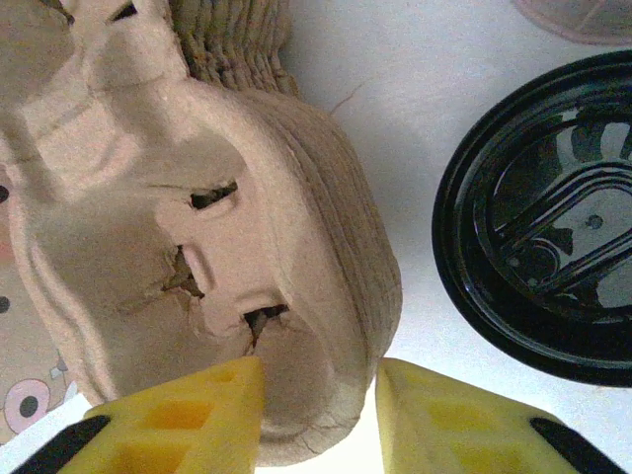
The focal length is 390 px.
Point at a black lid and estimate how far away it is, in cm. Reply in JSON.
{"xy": [531, 219], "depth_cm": 12.4}
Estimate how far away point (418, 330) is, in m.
0.174
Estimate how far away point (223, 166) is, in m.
0.117
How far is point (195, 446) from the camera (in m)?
0.057
